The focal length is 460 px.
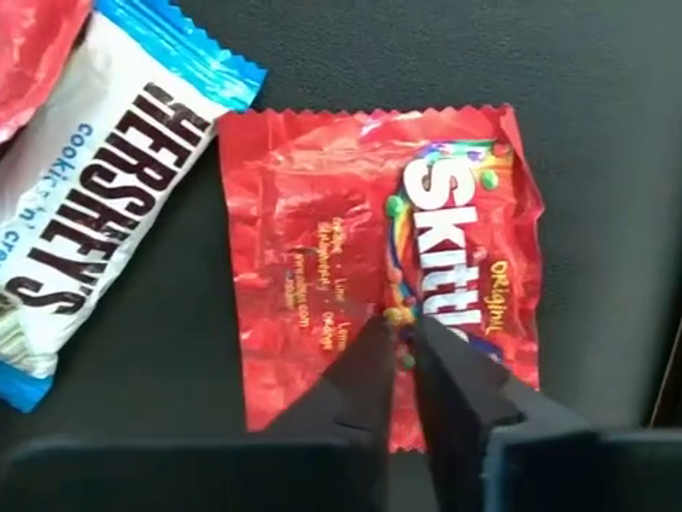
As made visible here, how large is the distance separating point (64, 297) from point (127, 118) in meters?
0.039

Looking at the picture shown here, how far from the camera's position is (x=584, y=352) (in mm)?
119

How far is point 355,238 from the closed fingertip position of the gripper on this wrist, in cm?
2.7

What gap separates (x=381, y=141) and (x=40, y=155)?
6.7 centimetres

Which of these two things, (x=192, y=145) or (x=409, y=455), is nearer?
(x=192, y=145)

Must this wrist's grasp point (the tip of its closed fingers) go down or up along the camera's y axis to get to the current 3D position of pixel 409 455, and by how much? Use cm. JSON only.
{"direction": "down", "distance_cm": 3.4}

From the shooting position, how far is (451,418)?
0.074m

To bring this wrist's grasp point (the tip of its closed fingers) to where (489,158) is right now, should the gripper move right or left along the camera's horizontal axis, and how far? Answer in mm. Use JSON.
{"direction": "right", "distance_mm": 18}

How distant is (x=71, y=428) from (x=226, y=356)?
40mm

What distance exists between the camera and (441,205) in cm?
10.0

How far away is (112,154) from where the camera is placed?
0.302 feet

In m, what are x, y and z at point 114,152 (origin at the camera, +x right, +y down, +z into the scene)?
(-0.044, -0.020, 0.092)

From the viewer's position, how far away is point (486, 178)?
10.2 cm

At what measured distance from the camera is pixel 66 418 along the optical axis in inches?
4.30

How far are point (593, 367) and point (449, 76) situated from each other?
0.279 ft

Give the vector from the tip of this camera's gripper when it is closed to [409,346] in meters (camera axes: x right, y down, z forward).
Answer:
(-0.001, 0.001, -0.009)

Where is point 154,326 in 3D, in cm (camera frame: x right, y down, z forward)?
(-4.3, 1.6, 10.7)

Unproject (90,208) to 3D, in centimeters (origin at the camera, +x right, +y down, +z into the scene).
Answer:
(-5.0, -1.0, 9.3)

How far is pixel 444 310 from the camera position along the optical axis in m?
0.102

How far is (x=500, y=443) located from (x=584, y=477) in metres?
0.018

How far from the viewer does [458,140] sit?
102mm

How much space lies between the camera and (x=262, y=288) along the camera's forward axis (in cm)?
10.1

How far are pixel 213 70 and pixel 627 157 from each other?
0.323ft

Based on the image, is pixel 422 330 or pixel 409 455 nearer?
pixel 422 330
